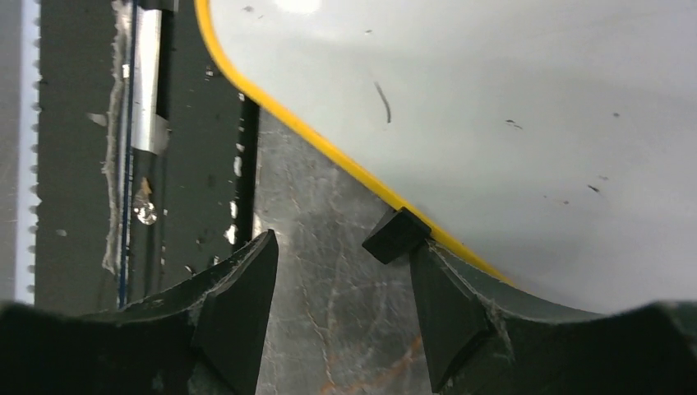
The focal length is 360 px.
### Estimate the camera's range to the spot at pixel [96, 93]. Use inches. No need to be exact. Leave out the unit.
7

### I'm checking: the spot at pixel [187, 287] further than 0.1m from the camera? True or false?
false

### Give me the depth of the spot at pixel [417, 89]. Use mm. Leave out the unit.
153

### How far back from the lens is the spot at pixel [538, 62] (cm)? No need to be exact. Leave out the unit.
14

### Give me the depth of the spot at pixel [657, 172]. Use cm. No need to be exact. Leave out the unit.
14

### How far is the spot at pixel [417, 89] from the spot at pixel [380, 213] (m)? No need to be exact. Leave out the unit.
0.06

